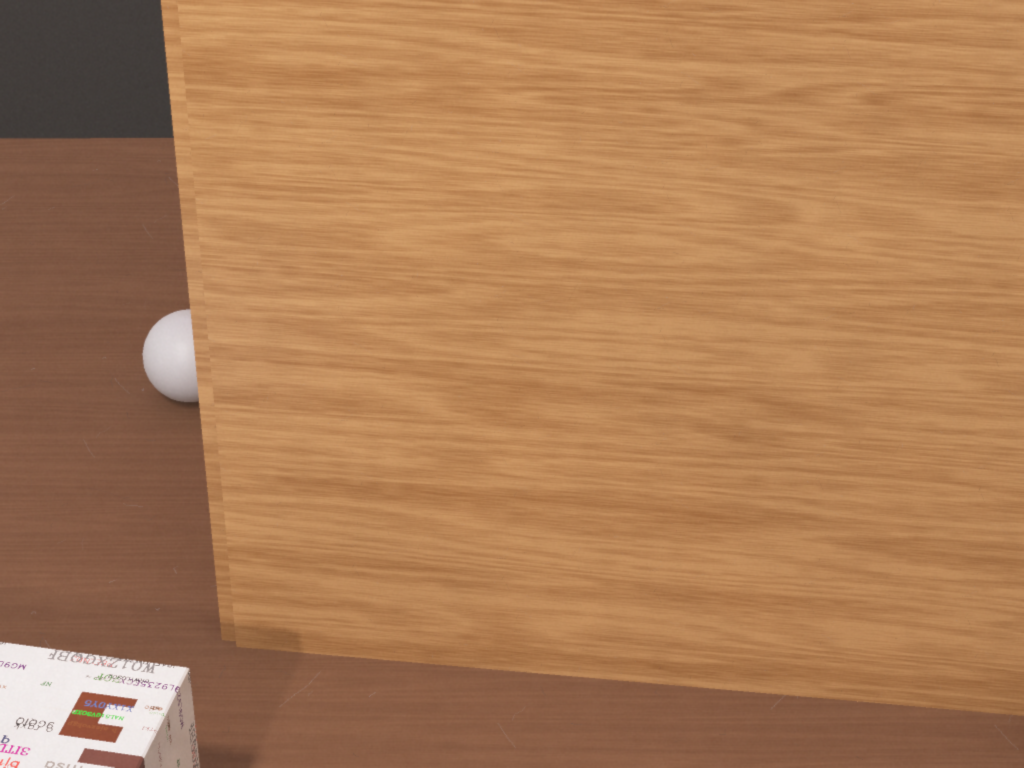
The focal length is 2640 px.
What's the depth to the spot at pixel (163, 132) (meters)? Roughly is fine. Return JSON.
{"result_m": 2.86}
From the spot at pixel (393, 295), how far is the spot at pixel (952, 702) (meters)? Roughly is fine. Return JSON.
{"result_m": 0.28}
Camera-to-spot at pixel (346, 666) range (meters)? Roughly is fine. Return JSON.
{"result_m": 1.07}
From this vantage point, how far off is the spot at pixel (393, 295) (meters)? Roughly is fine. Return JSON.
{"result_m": 0.97}
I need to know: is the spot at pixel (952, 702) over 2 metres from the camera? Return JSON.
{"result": false}
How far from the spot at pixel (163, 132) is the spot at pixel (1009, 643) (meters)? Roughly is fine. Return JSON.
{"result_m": 1.97}
